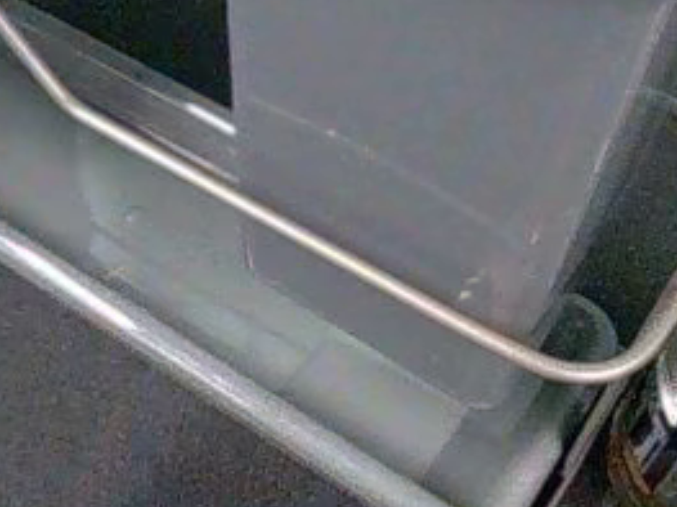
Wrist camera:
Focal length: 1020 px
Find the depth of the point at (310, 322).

23.5 centimeters

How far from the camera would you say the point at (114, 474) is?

21.8 centimeters

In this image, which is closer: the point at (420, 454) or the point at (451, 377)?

the point at (451, 377)

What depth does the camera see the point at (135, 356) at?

23.1 centimeters

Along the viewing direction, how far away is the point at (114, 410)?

22.4 centimeters

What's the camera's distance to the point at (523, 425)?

21.4 centimeters

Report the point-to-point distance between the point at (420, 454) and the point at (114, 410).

6.9 centimeters

